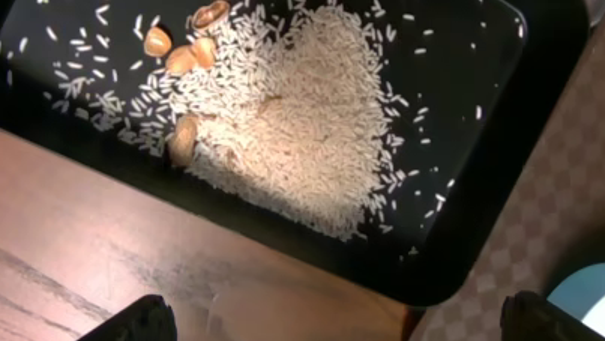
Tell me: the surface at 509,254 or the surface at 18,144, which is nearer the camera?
The surface at 18,144
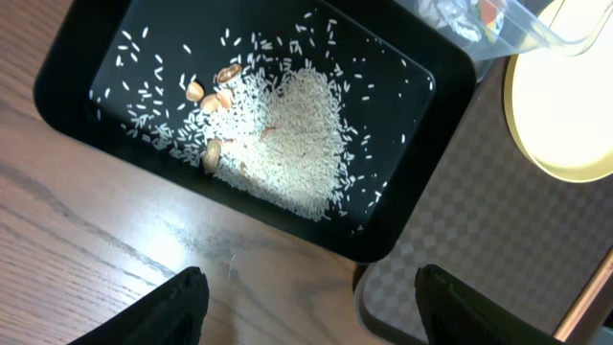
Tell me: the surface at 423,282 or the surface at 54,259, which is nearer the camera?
The surface at 423,282
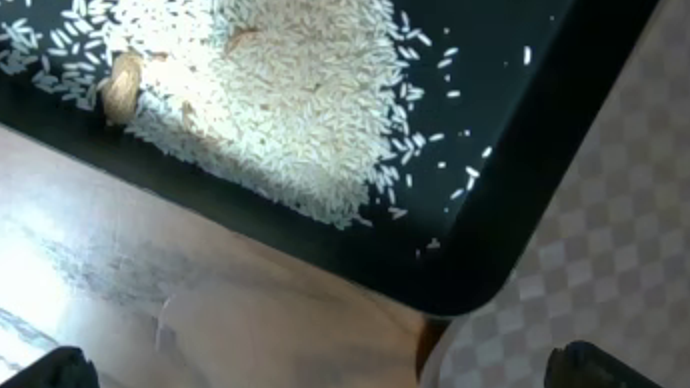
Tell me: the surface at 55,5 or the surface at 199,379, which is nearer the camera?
The surface at 55,5
